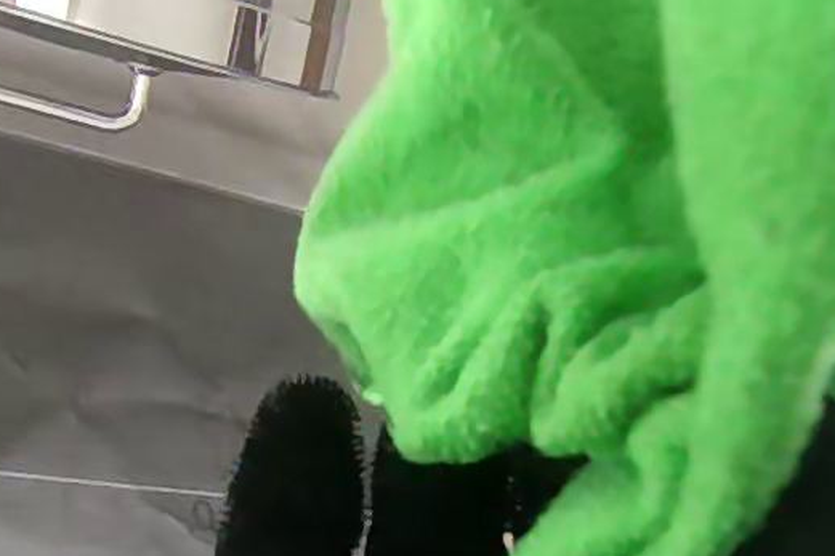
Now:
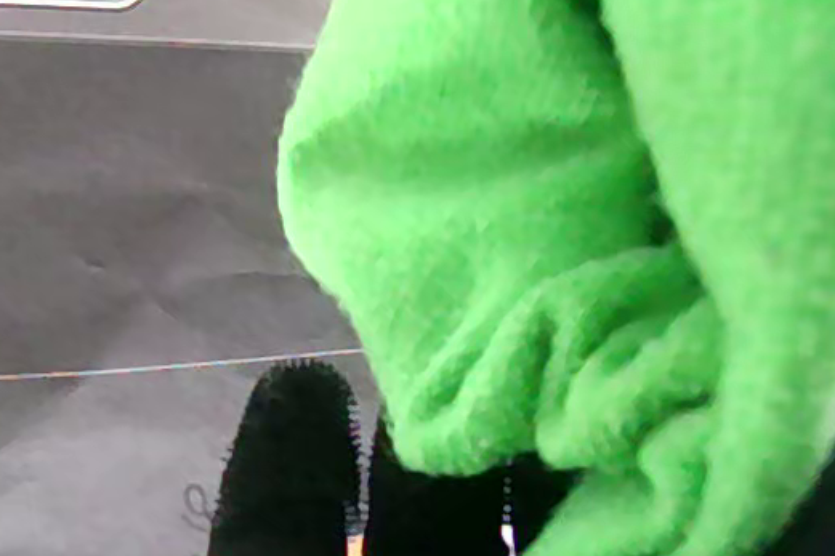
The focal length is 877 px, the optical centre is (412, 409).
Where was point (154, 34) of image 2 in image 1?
[137, 160]
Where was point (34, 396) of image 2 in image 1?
out of view
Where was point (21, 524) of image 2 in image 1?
out of view
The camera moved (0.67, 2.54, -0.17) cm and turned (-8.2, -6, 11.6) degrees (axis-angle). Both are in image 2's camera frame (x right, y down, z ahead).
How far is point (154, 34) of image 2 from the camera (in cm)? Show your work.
In image 1: (137, 160)
Lens distortion: small
Without the rotation = (137, 160) rotated by (8.2, 6, -11.6) degrees = (167, 82)
Disparity in y = 82 − 34 = 48 px
Pixels from centre = 82 − 409 = -327 px
Depth = (focal length × move down − pixels from centre × move ahead) / disparity = (877 × 2.54 − (-327) × (-0.17)) / 48 = (2227.58 − 55.59) / 48 = 2171.99 / 48 = 45.2 cm
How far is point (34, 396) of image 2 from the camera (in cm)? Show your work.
In image 1: out of view, so can't triangulate
Depth ≈ 48.7 cm
